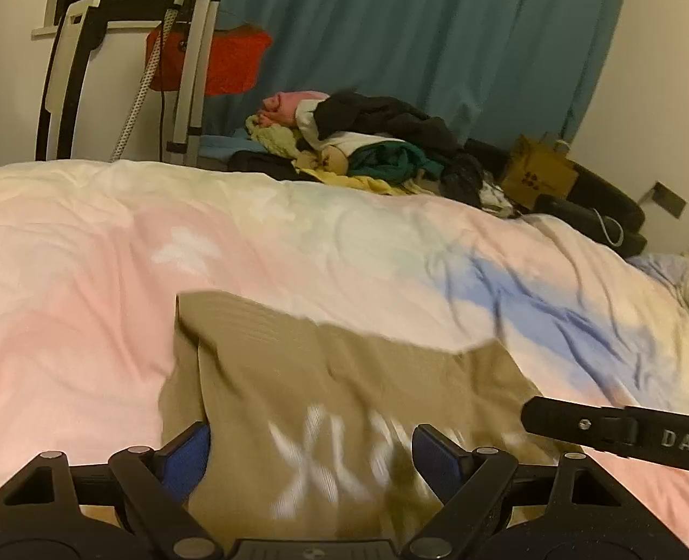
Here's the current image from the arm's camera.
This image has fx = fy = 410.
Query: Between pixel (543, 445) and the pastel duvet @ (67, 281), which is nearer the lens? Not visible? Then just say 'not visible'.
Result: Pixel (543, 445).
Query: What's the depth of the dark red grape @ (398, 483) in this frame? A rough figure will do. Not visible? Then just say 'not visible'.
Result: not visible
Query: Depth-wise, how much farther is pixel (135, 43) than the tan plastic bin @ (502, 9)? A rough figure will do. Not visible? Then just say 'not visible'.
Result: not visible
